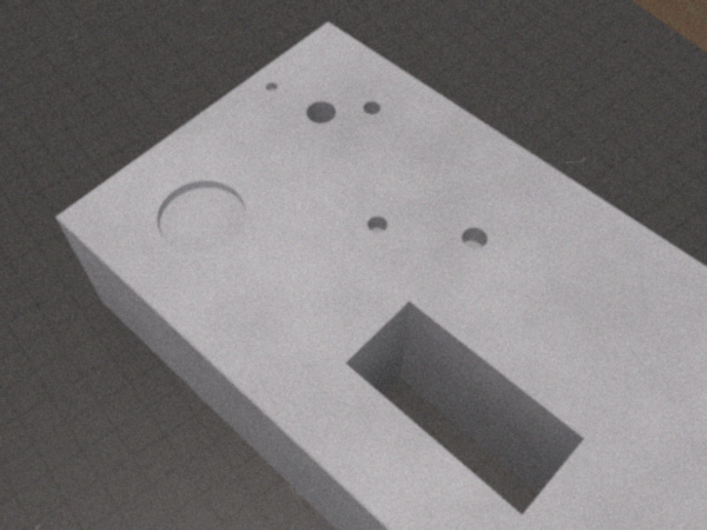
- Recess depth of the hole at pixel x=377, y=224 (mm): 6mm
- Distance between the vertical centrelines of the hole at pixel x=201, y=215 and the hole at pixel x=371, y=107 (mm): 72mm
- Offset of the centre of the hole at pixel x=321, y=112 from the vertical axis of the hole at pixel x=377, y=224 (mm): 52mm
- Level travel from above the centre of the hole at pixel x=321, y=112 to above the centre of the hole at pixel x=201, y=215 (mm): 58mm
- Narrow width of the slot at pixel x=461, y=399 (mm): 28mm
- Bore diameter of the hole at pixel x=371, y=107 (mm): 6mm
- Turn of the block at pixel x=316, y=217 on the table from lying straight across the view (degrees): 43°
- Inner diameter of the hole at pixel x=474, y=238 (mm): 8mm
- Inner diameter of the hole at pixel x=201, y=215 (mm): 28mm
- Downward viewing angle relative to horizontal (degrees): 58°
